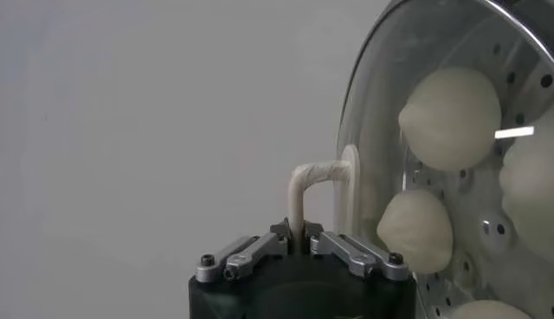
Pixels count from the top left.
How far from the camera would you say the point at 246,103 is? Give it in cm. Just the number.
53.0
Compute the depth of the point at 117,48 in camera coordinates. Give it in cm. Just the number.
51.3
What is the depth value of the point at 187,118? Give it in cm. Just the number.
52.1
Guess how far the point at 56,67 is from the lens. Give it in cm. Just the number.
51.0
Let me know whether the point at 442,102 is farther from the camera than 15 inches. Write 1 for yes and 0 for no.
0
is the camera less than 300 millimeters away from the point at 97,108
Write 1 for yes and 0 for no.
0
